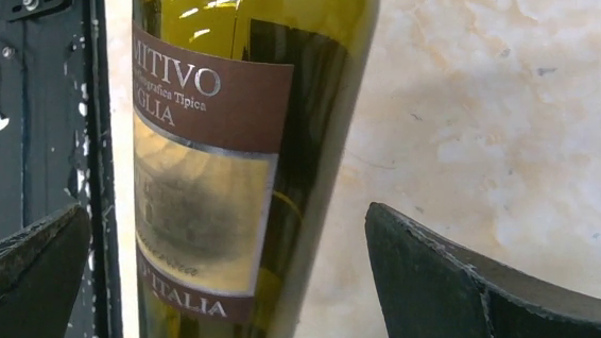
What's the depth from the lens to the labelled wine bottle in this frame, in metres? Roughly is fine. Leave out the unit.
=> 0.12
